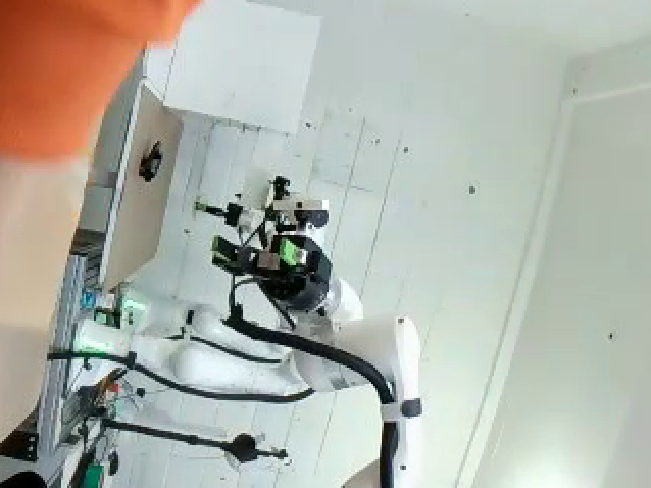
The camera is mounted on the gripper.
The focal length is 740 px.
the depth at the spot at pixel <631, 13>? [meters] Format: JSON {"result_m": 2.43}
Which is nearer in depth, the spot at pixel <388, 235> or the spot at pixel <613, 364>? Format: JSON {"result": "spot at pixel <613, 364>"}
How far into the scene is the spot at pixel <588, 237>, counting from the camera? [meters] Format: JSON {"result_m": 2.71}
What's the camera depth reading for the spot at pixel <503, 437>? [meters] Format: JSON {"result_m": 3.04}
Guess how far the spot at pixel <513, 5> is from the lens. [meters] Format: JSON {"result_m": 2.74}
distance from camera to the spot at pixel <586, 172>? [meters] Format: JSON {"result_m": 2.81}
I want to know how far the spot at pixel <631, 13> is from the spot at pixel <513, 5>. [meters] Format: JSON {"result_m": 0.48}
